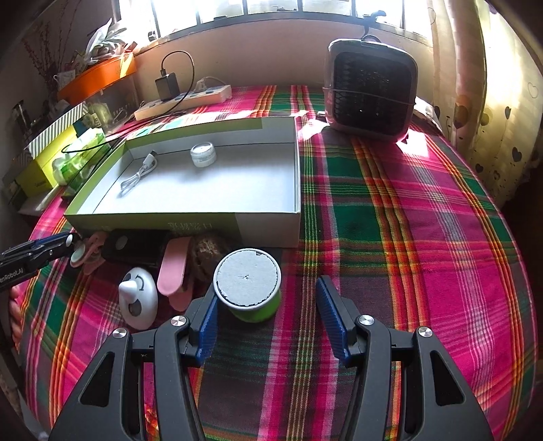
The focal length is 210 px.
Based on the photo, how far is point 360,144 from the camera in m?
0.23

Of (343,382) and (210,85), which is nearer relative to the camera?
(343,382)

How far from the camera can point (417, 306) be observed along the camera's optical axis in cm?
10.6

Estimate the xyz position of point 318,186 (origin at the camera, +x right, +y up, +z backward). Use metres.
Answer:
(0.044, 0.037, -0.183)

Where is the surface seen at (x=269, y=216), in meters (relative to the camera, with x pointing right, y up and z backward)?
(0.000, 0.006, -0.119)

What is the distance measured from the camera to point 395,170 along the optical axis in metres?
0.20

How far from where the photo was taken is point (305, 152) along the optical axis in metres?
0.22

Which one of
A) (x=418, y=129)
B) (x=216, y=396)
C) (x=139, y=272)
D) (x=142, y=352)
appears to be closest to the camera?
(x=142, y=352)

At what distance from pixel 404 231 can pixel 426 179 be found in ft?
0.33

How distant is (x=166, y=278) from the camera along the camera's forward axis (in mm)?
110

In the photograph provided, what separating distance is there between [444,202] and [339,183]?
121 millimetres

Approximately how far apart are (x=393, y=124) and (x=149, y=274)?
0.29 metres

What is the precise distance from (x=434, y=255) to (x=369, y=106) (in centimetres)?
18.0

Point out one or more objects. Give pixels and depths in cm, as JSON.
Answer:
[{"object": "walnut", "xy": [207, 251], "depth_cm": 11.7}, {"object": "green tub", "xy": [249, 288], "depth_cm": 9.6}]

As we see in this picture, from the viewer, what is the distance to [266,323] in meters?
0.11

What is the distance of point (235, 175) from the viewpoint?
0.651ft

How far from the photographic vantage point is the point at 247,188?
7.26 inches

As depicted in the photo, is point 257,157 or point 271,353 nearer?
point 271,353
